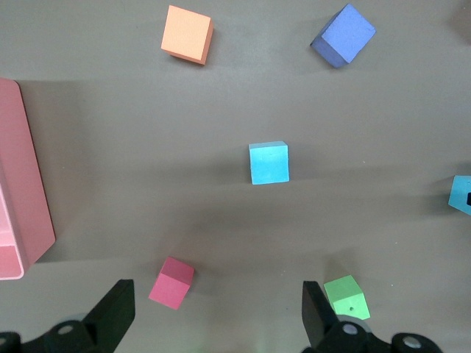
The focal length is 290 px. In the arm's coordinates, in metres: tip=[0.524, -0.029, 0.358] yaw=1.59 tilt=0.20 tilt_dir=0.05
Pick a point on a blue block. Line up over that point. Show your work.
Blue block: at (347, 32)
Going straight down, the gripper lands at: (230, 156)
Error right in the image ≈ 0.178 m
Error up in the image ≈ 0.192 m
Image right, in the arm's axes = (cos(yaw), sin(yaw)) = (cos(1.59), sin(1.59)) = (-0.019, 1.000)
Image up, in the arm's axes = (-sin(yaw), cos(yaw)) = (-1.000, -0.019)
Move = error right × image right + error up × image up = 0.178 × (-0.019, 1.000) + 0.192 × (-1.000, -0.019) = (-0.195, 0.174) m
New position = tip + move = (0.524, -0.029) + (-0.195, 0.174) = (0.329, 0.145) m
Length of the move = √((-0.195)² + 0.174²) = 0.261 m
Already lined up (within 0.02 m)? 0.261 ≥ 0.02, so no
